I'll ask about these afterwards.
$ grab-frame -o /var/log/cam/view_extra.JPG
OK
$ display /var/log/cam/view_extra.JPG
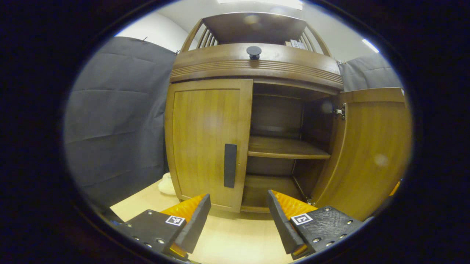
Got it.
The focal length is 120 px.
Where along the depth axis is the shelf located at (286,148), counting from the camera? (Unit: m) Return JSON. {"result_m": 0.430}
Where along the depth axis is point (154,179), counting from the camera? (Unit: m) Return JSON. {"result_m": 1.070}
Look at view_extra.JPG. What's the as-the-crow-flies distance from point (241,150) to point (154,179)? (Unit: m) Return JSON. {"result_m": 1.340}
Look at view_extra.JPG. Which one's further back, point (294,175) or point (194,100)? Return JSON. {"result": "point (294,175)"}
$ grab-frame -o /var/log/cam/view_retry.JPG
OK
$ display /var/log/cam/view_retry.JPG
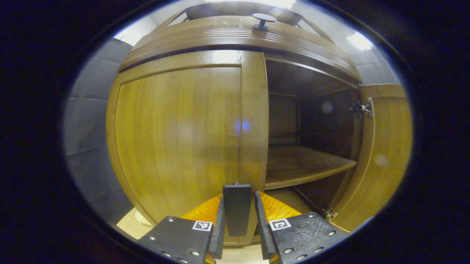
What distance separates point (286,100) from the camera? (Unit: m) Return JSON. {"result_m": 0.565}
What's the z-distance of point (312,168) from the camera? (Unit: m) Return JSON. {"result_m": 0.233}
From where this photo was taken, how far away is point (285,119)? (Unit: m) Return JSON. {"result_m": 0.578}
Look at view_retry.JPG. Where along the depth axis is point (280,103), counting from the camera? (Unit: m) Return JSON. {"result_m": 0.562}
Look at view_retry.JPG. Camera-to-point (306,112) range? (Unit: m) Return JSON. {"result_m": 0.526}
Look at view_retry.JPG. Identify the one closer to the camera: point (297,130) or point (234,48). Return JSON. {"result": "point (234,48)"}
